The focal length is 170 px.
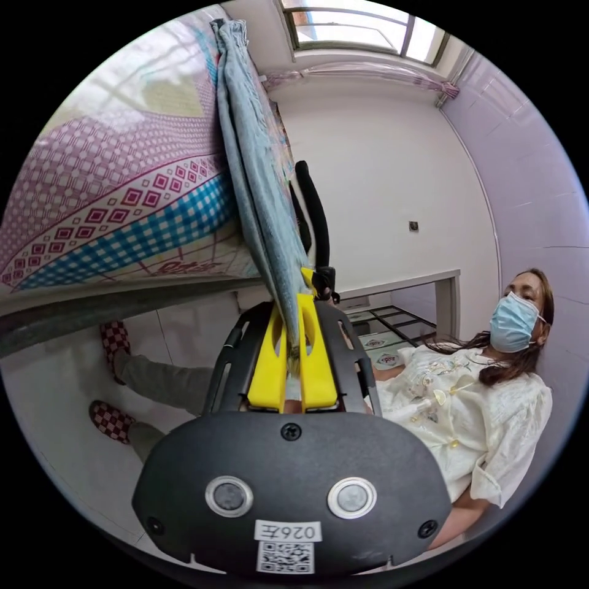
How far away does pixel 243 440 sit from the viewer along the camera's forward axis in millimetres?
43

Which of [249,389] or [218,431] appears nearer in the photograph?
[218,431]

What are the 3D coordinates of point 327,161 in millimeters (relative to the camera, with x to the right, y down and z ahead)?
(274, -1244, 1245)

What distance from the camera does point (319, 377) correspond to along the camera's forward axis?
0.072m

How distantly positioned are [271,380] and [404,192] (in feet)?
6.038

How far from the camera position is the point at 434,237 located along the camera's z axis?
1.290 meters

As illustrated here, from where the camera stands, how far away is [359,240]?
1.344 metres

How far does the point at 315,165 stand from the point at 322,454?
1.756 m

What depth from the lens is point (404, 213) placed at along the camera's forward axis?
4.166 ft

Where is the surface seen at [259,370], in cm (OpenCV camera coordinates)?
(-1.7, 3.2, 7.4)

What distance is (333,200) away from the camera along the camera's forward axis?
1.306m

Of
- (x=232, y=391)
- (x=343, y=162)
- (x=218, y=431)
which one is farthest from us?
(x=343, y=162)

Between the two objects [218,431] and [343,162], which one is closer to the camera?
[218,431]

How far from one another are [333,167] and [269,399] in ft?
5.689

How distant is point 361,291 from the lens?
4.580 feet

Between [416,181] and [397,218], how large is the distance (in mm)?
485

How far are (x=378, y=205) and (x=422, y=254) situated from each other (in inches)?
24.03

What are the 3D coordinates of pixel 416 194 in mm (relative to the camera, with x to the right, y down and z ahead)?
(1129, -1002, 1217)

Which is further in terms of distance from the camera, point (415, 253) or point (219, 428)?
point (415, 253)

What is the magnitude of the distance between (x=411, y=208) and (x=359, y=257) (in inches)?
28.62

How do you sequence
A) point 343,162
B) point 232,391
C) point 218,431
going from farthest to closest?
point 343,162
point 232,391
point 218,431

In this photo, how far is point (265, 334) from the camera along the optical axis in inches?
3.59
